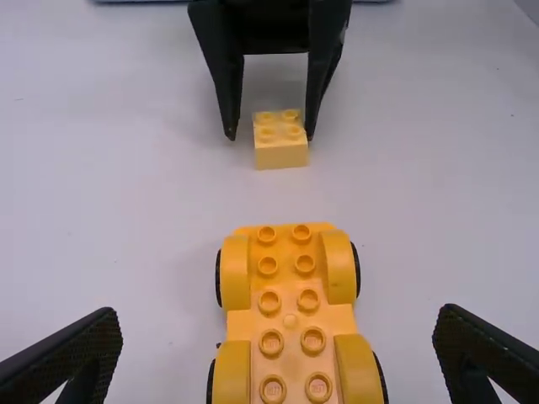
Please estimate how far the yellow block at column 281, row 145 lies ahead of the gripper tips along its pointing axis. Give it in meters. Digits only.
0.122
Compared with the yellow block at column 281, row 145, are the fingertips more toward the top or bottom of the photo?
Bottom.
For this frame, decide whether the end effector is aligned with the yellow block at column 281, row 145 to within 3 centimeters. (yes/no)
Yes.
